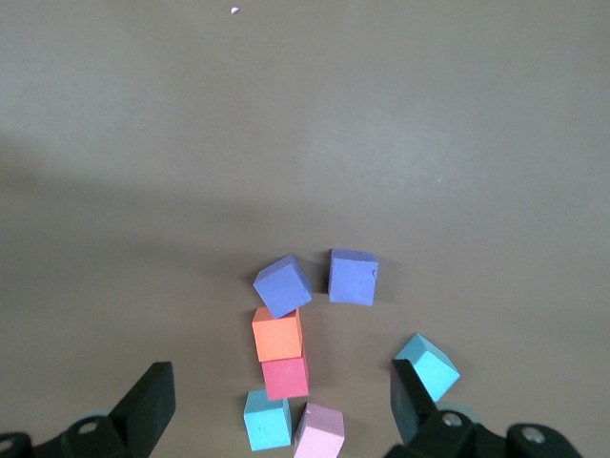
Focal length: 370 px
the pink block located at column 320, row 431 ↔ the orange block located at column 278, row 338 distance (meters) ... 0.16
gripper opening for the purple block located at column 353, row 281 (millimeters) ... 62
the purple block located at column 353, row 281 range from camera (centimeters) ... 49
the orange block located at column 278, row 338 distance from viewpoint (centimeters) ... 51
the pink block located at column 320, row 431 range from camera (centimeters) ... 53
